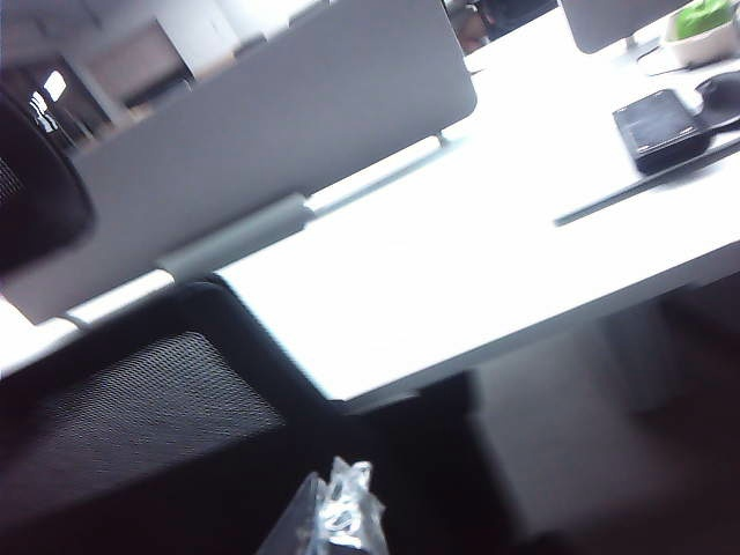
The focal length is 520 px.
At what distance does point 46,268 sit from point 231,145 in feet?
1.931

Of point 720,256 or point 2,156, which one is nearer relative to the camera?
point 2,156

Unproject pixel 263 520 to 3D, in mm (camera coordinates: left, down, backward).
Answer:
(118, 254, -548)

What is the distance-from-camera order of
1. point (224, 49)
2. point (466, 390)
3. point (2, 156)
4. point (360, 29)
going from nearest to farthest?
point (2, 156)
point (466, 390)
point (360, 29)
point (224, 49)

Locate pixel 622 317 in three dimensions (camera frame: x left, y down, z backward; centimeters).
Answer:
(-53.3, 9.0, -114.5)

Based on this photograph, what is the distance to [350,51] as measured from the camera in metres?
1.029

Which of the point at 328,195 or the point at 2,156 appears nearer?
the point at 2,156

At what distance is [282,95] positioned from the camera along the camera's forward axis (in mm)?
1068

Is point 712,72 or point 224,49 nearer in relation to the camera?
point 712,72

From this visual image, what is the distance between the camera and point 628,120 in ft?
2.252

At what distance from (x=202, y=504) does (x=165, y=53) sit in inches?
238.62

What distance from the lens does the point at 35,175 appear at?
1.210 feet

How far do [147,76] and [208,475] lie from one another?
20.218 feet

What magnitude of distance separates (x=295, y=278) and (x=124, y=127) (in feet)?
1.754

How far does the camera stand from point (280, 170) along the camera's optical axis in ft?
3.811

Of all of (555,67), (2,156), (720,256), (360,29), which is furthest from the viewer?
(555,67)

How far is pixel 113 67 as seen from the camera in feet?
18.534

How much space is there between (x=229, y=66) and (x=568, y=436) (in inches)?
44.70

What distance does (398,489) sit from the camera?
54.2 cm

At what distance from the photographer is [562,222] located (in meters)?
0.641

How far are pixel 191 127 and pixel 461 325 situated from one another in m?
0.797

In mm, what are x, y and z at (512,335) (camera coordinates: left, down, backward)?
(-136, 60, -527)

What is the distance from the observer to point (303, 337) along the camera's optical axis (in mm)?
721
